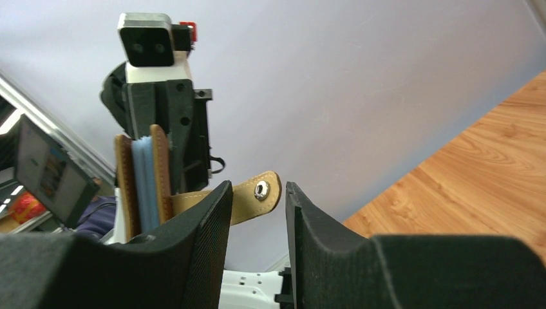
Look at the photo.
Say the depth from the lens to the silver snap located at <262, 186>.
5.4in

